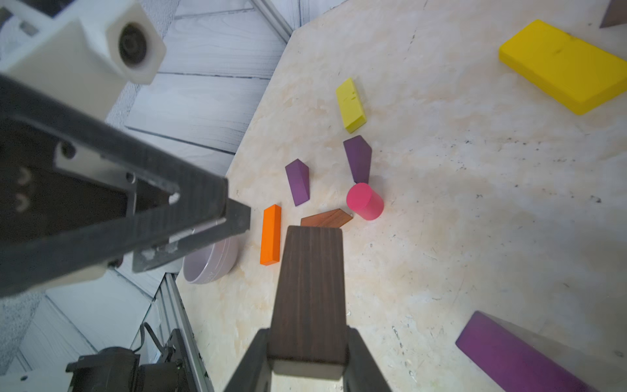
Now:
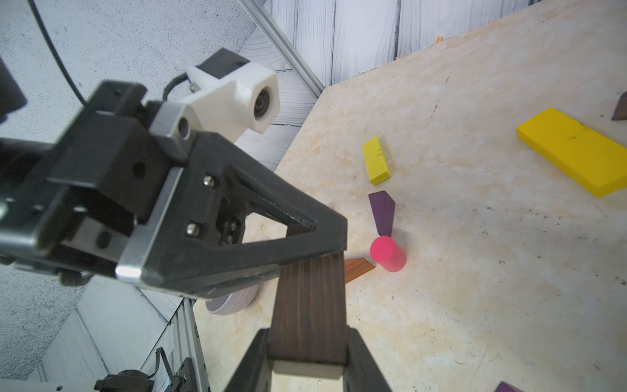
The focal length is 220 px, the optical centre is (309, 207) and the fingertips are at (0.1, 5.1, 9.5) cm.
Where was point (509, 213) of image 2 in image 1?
[488, 145]
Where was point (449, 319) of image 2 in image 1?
[426, 259]
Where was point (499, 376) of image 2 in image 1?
[474, 306]
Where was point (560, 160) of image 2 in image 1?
[543, 79]
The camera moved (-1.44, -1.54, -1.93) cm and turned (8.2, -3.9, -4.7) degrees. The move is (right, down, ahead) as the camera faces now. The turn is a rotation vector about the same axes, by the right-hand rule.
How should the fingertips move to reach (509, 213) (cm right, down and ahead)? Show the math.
Match in image 1: (488, 145)
Lens distortion: small, but non-square pixels can throw off triangulation
Depth ≈ 20.4 cm
Right of the camera = (x - centre x) * depth / focal length = (509 - 309) * 20.4 / 220 = 18.5 cm
Down from the camera = (y - centre y) * depth / focal length = (213 - 207) * 20.4 / 220 = 0.6 cm
From the fingertips = (right, down, depth) - fingertips = (18.5, 0.6, 20.4) - (0.1, 5.1, 9.5) = (18.4, -4.5, 10.9) cm
If I closed now, would that point be between the fingertips? no
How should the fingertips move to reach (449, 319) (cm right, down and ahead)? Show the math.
Match in image 1: (426, 259)
Lens distortion: small, but non-square pixels can throw off triangulation
Depth ≈ 19.8 cm
Right of the camera ≈ 12.6 cm
Down from the camera ≈ 9.4 cm
From the fingertips = (right, down, depth) - fingertips = (12.6, 9.4, 19.8) - (0.1, 5.1, 9.5) = (12.5, 4.3, 10.3) cm
If I closed now, would that point be between the fingertips? no
